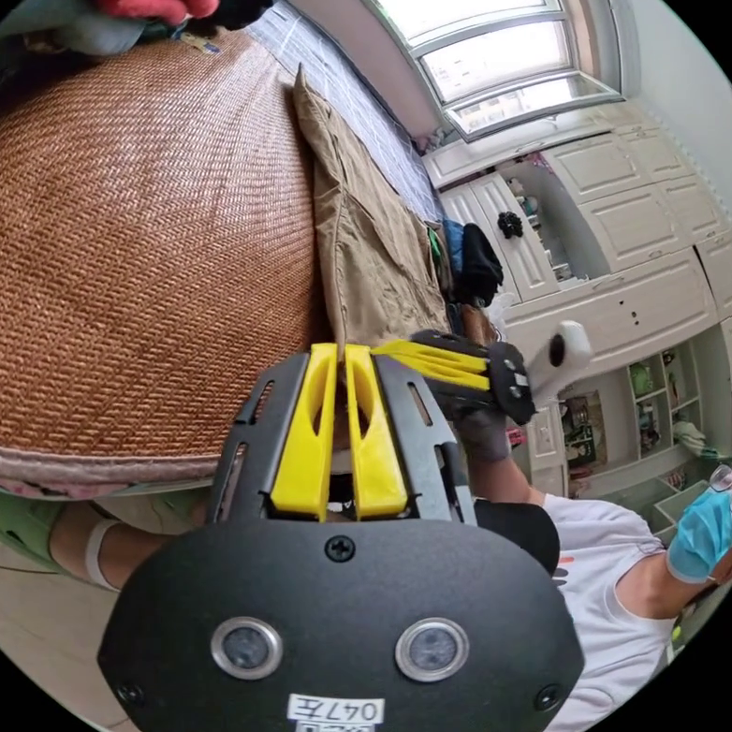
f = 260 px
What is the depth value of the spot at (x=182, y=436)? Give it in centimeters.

Estimated at 20.5cm.

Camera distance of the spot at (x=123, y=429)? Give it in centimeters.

The spot at (x=123, y=429) sits about 15.2cm away.

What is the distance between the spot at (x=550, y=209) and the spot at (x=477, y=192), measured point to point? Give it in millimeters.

Somewhere around 1234mm.

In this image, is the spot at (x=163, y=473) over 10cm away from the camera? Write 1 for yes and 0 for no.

1

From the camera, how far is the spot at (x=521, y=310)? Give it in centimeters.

Roughly 248.2cm from the viewpoint.

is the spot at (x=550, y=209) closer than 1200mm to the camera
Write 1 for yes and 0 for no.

0

